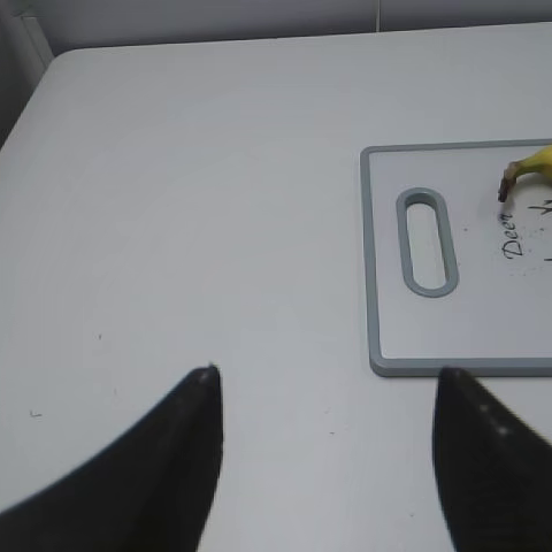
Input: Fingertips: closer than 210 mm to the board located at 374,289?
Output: no
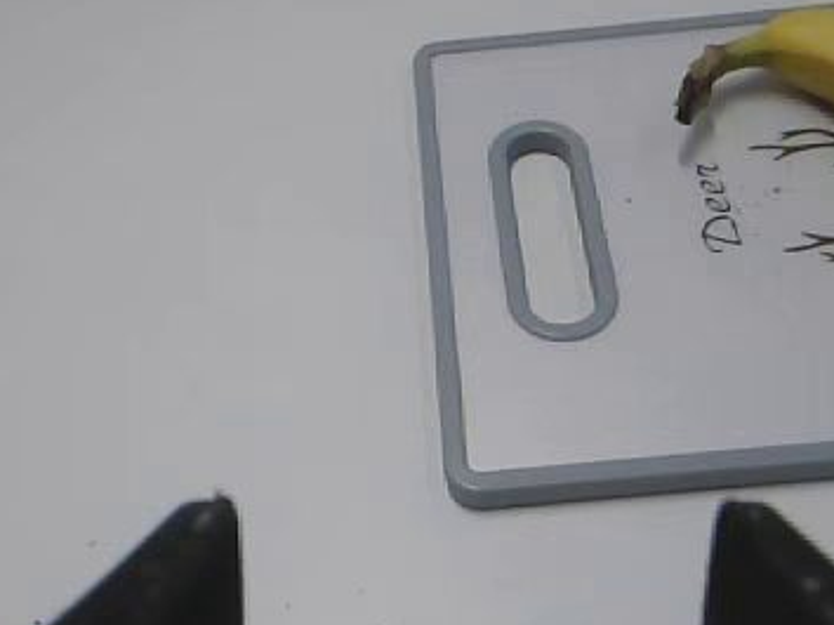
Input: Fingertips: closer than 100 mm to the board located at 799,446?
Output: no
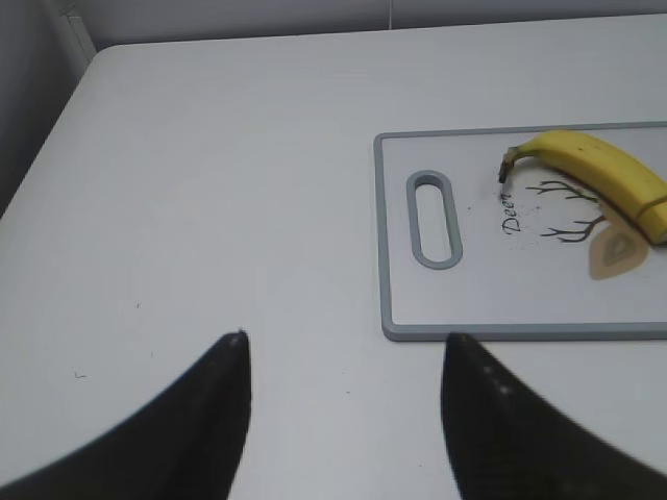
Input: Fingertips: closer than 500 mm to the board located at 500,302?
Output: yes
